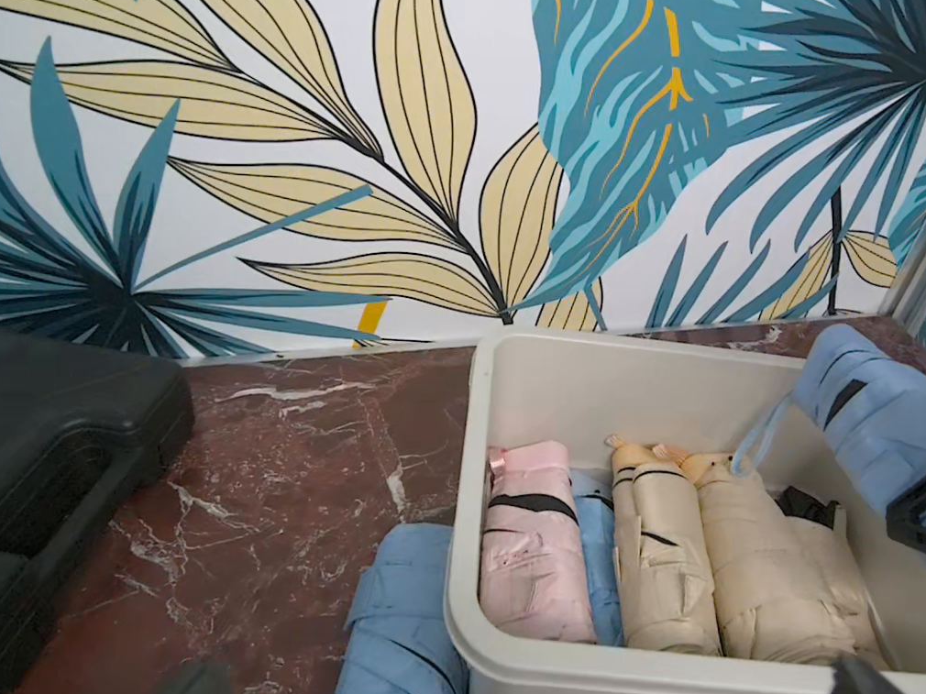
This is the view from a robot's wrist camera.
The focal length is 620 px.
Q1. To approach the pink umbrella at pixel (x=534, y=561) from the side facing the light-blue folded umbrella at pixel (x=882, y=410), do I come in from the left or right, in the camera view?
A1. right

Q2. In a horizontally flipped copy of this image, which side of the pink umbrella at pixel (x=534, y=561) would the light-blue folded umbrella at pixel (x=882, y=410) be on, left or right?
A2. left

Q3. With a dark bar growing down from the image's top, would the light-blue folded umbrella at pixel (x=882, y=410) stay uncovered longer than the pink umbrella at pixel (x=534, y=561)?
A3. no

